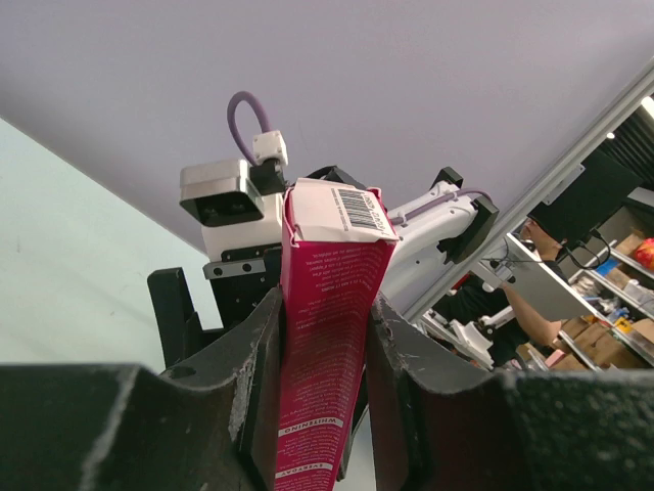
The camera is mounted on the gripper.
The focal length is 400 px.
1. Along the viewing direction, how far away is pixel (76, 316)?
18.8 inches
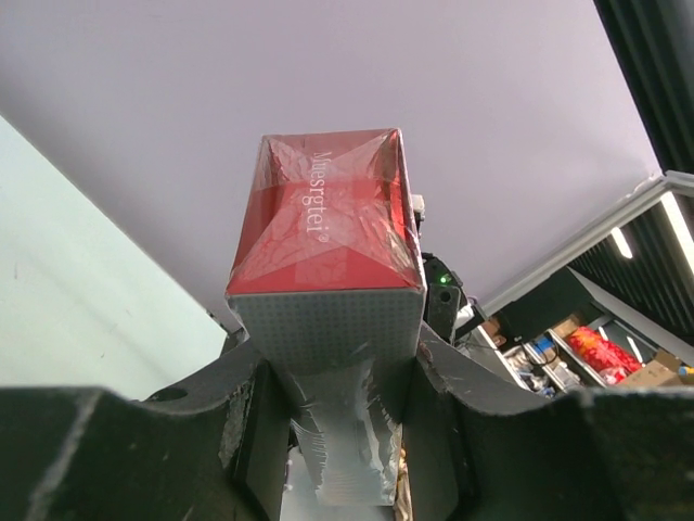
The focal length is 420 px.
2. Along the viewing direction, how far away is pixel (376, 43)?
29.9 inches
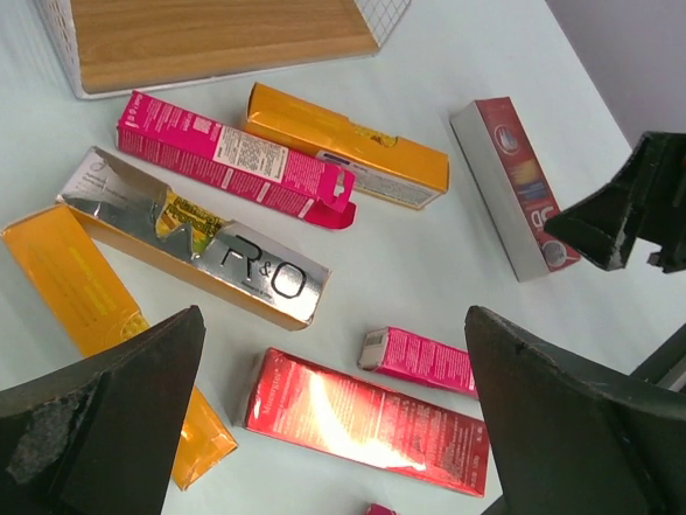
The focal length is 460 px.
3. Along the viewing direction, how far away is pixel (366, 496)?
13.6 inches
